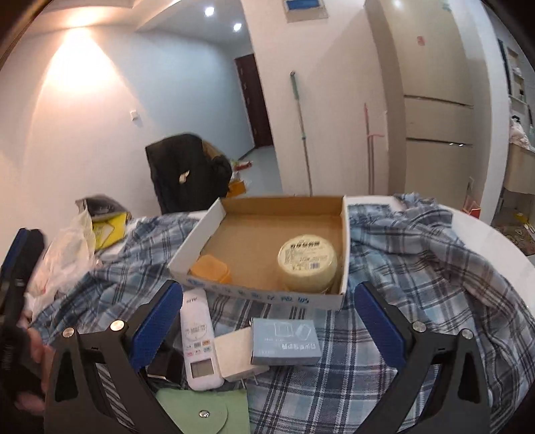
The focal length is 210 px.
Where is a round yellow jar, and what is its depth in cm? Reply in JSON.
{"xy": [308, 264], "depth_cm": 21.8}
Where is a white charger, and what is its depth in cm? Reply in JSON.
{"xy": [237, 353], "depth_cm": 16.9}
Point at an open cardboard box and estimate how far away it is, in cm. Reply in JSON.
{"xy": [234, 213], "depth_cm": 40.7}
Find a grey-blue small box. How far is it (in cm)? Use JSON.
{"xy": [283, 338], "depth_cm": 16.6}
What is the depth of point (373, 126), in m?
1.273
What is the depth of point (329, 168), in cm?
158.3
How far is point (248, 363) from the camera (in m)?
0.158
